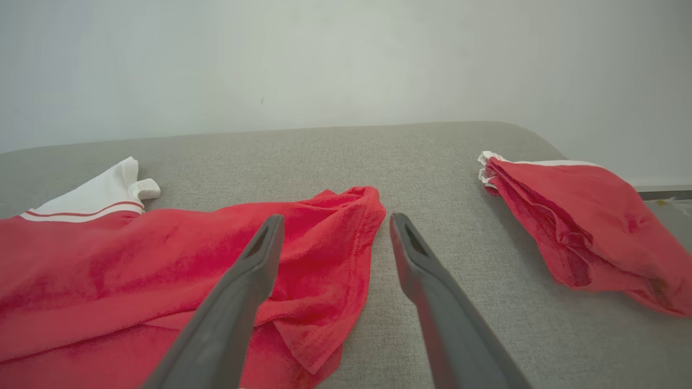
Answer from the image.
The depth of the surface at 589,327 is 18.6 cm.
The depth of the surface at 582,356 is 17.3 cm.
The surface at 66,328 sits 15.9 cm from the camera.
From where the picture was taken, the surface at 156,68 is about 51.8 cm away.
